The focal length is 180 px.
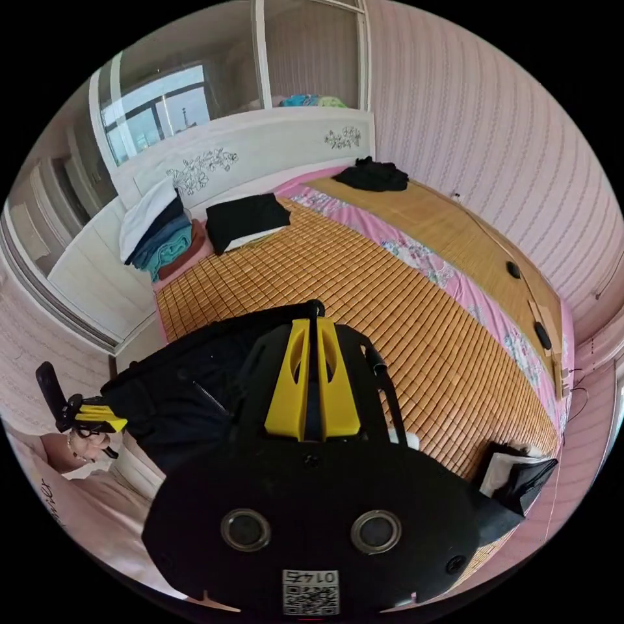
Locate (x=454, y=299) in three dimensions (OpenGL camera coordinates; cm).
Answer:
(50.6, 7.1, -53.8)

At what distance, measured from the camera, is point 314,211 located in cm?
82.8

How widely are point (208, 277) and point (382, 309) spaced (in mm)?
631

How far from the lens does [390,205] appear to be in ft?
2.85

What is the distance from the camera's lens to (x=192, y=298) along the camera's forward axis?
0.58 metres

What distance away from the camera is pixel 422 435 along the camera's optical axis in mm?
345

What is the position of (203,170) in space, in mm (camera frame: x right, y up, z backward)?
(-590, 792, -672)

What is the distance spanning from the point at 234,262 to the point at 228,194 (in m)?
0.57

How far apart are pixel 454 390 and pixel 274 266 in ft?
2.29

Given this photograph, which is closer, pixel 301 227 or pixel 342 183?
pixel 301 227

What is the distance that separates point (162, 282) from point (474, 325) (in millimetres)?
1219

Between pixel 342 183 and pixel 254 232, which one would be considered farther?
pixel 342 183

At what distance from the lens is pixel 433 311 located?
1.698 feet

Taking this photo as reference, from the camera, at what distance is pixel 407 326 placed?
0.50 m

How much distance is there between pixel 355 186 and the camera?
0.99m

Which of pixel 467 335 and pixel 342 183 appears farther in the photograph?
pixel 342 183

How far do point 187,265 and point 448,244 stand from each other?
1200 mm

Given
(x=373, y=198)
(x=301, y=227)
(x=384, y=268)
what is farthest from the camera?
(x=373, y=198)

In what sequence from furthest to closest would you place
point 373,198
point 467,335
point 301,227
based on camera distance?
point 373,198 > point 301,227 > point 467,335

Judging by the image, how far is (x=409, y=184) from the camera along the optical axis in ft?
3.52

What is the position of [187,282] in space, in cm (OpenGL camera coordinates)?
(-50.3, 14.6, -61.9)

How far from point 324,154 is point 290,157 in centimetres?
28.1

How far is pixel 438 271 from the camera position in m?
0.61
